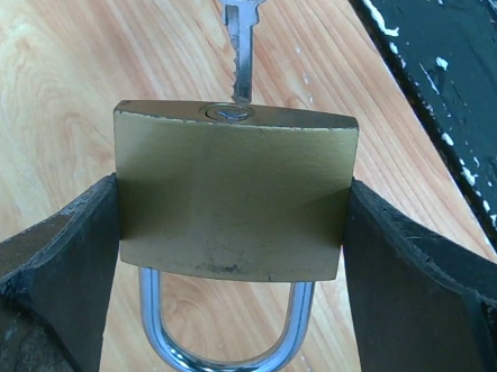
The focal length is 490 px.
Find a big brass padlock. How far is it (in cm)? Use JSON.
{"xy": [235, 172], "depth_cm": 13.0}
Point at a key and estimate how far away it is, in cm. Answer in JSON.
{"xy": [242, 18], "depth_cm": 13.4}
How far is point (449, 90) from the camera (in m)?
0.271
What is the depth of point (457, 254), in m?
0.092
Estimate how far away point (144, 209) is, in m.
0.138
